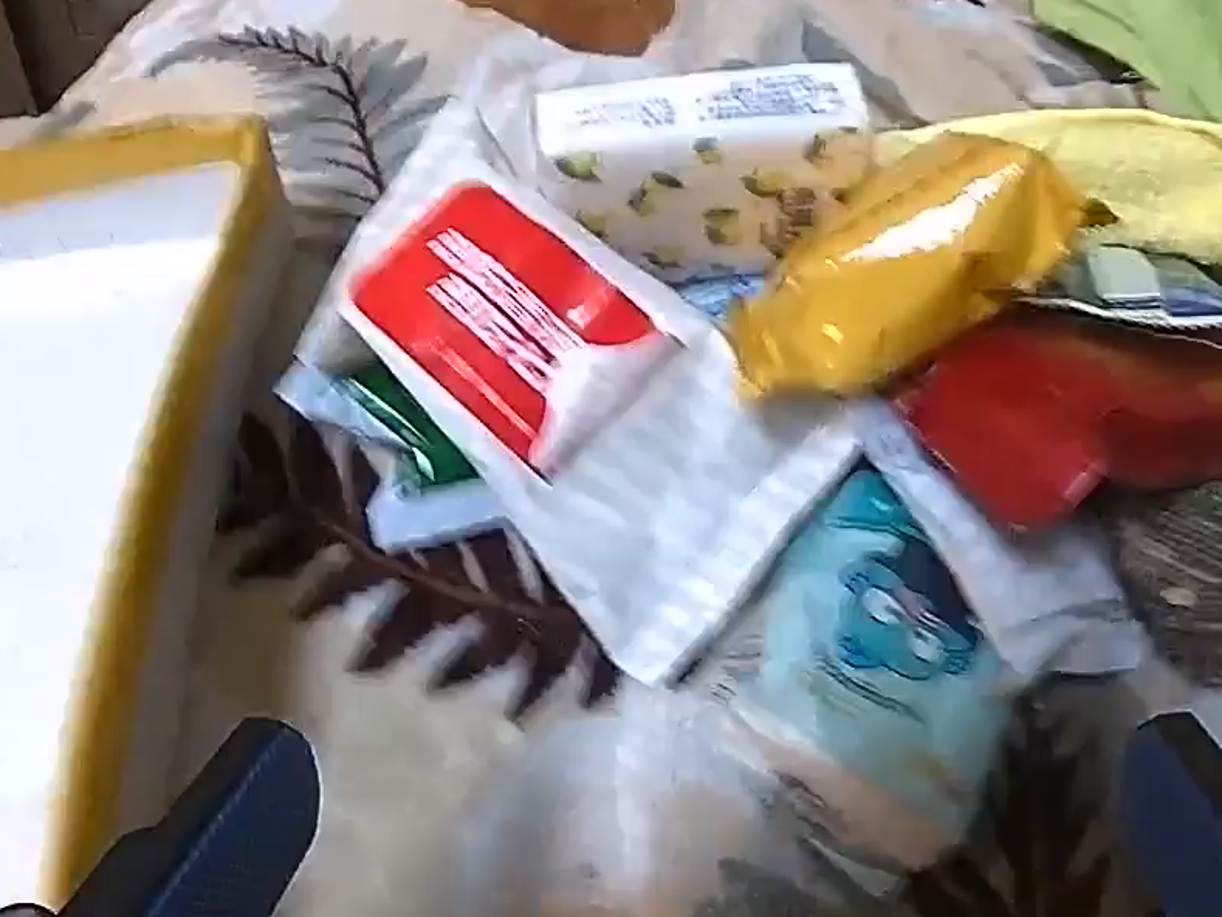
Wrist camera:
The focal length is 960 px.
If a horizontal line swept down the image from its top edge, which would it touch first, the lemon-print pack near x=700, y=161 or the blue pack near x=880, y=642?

the lemon-print pack

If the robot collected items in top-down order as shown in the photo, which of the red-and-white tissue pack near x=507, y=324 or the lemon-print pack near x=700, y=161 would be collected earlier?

the lemon-print pack

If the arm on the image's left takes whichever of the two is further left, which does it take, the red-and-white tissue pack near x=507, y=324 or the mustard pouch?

the red-and-white tissue pack

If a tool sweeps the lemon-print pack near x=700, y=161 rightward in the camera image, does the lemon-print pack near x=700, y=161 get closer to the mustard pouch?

yes

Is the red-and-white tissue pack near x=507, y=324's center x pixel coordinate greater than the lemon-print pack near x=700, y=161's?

no

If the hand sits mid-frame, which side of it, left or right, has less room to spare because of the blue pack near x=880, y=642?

right

